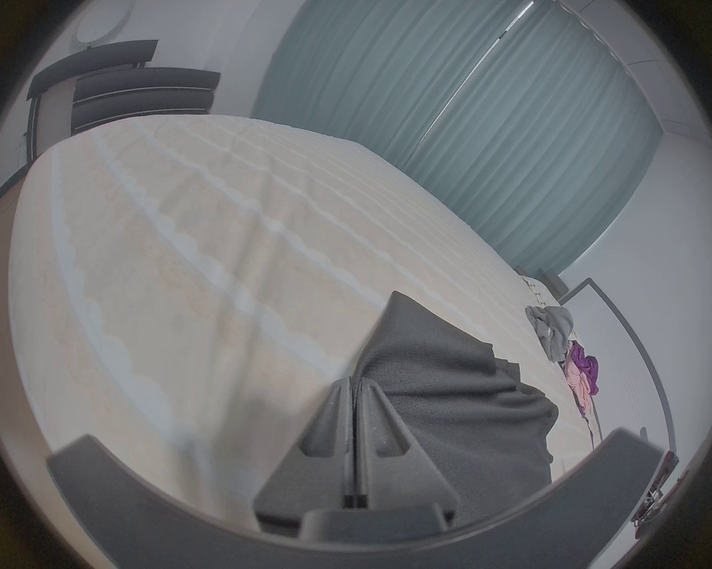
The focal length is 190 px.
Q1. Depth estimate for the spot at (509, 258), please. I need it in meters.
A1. I'd say 1.381 m.

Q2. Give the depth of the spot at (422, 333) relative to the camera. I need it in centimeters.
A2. 14.8 cm.

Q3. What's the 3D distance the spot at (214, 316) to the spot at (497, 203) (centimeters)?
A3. Close to 174.4 cm.

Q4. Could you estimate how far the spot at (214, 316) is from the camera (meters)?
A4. That's 0.091 m.

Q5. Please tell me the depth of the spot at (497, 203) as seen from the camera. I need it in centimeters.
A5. That's 120.7 cm.

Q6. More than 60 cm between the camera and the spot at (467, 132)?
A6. Yes

